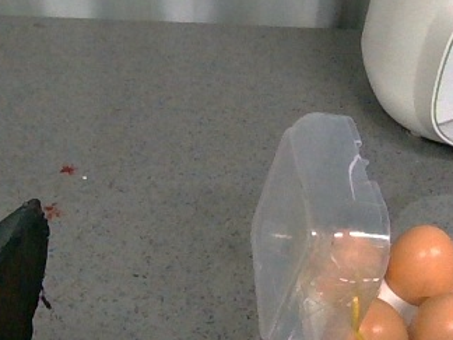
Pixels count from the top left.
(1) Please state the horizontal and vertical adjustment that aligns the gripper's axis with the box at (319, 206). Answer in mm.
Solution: 27 mm right, then 69 mm down.
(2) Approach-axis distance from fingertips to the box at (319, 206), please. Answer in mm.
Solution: 85 mm.
